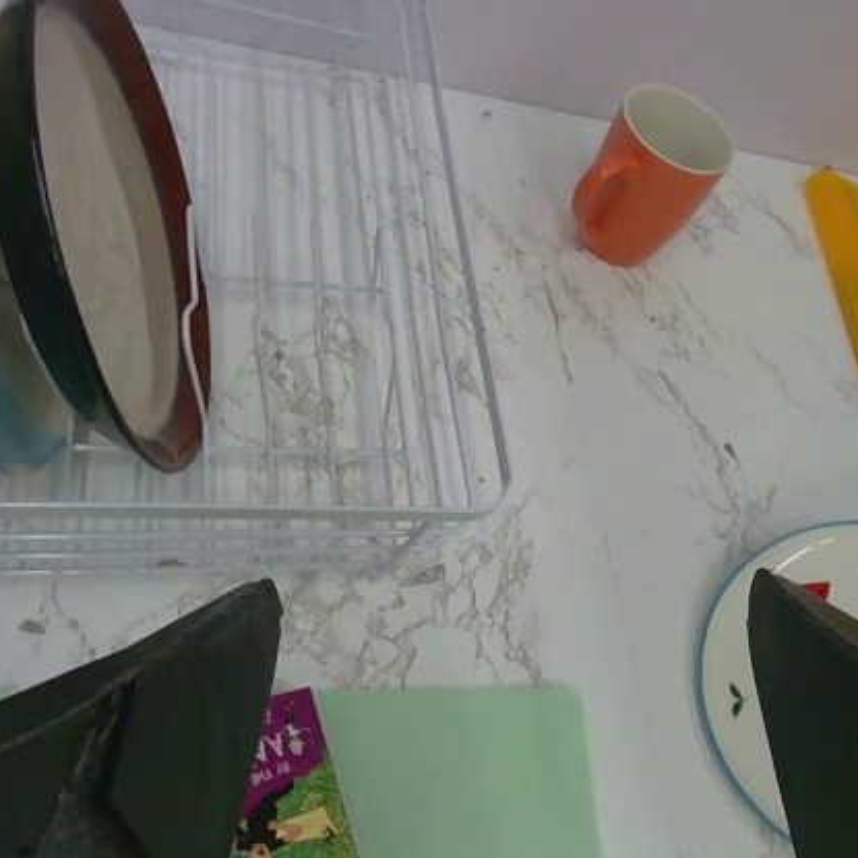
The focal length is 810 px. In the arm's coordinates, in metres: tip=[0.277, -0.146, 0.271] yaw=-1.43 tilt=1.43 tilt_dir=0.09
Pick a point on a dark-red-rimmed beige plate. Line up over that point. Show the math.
Dark-red-rimmed beige plate: at (83, 164)
Going straight down, the gripper lands at: (320, 816)
Offset right in the image ≈ -0.138 m
Offset up in the image ≈ 0.219 m
Image right, in the arm's axes = (cos(yaw), sin(yaw)) = (cos(-1.43), sin(-1.43)) = (0.140, -0.990)
Image up, in the arm's axes = (-sin(yaw), cos(yaw)) = (0.990, 0.140)
Move = offset right · image right + offset up · image up = -0.138 · (0.140, -0.990) + 0.219 · (0.990, 0.140) = (0.197, 0.167) m
New position = tip + move = (0.277, -0.146) + (0.197, 0.167) = (0.474, 0.021) m
Distance to move = √(0.197² + 0.167²) = 0.258 m
Lined up before the move (within 0.02 m)? 0.258 ≥ 0.02, so no
